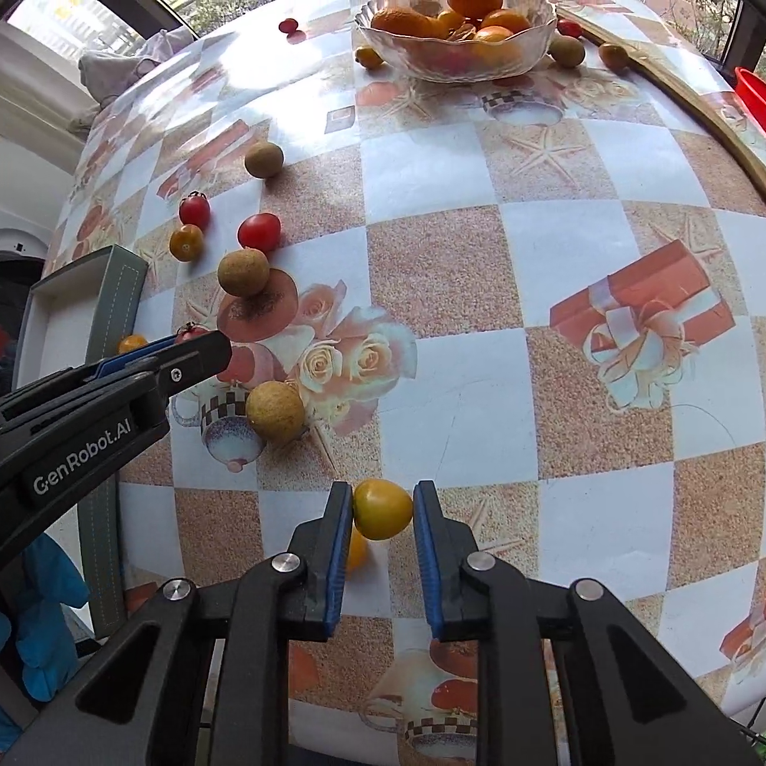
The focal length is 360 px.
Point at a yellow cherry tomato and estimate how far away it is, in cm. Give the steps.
Location: (381, 504)
Edges: (383, 479), (383, 539)
Size in pixels = 539 − 479 = 60 px
Actual size ≈ 2.1 cm
Depth = focal length × actual size ÷ size in pixels = 360 × 2.1 ÷ 60 = 12.6 cm
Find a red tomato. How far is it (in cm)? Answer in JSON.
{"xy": [260, 232], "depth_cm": 16.4}
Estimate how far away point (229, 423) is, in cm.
17.9
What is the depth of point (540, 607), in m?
0.06
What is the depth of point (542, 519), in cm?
13.3
